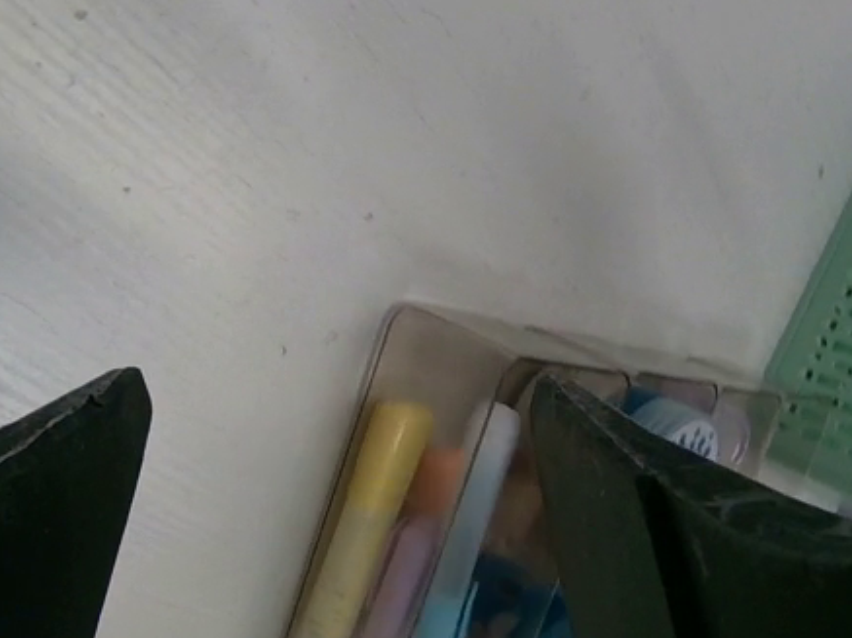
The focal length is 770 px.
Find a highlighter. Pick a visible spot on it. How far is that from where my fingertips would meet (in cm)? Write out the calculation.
Where the fingertips would meet: pixel (336, 386), depth ≈ 14.9 cm
Highlighter: pixel (398, 434), depth ≈ 28.3 cm
Ahead = object depth − fingertip depth = 28.3 − 14.9 = 13.4 cm
Right of the fingertips ≈ 1.8 cm
Down from the fingertips ≈ 3.3 cm
Distance = √(ahead² + right² + down²) = √(13.4² + 1.8² + 3.3²) = 13.9 cm
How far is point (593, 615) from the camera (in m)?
0.106
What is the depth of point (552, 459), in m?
0.128
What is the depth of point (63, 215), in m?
0.207
